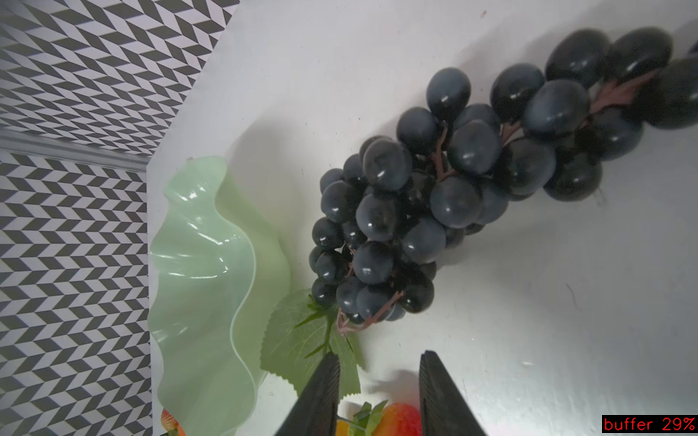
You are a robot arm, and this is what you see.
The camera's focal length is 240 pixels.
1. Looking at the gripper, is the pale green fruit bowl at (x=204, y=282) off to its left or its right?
left
